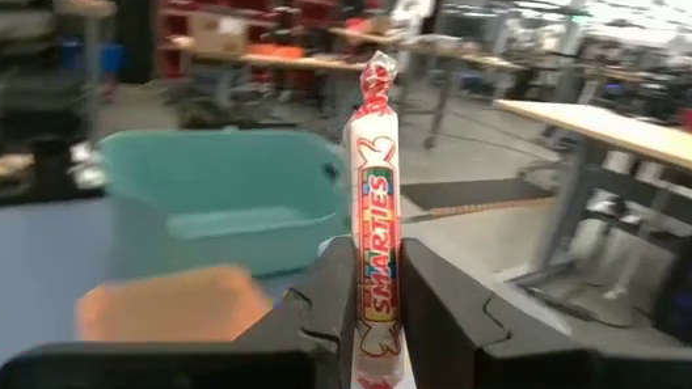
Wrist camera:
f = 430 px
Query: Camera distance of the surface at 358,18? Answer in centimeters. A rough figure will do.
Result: 432 centimeters
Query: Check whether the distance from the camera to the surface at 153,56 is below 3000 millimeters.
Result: no
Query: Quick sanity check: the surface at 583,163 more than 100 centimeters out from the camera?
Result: yes
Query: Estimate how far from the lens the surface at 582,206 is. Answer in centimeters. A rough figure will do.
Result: 236 centimeters
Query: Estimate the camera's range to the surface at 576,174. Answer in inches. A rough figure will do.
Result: 86 inches
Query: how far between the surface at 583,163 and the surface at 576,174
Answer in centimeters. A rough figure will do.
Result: 7 centimeters
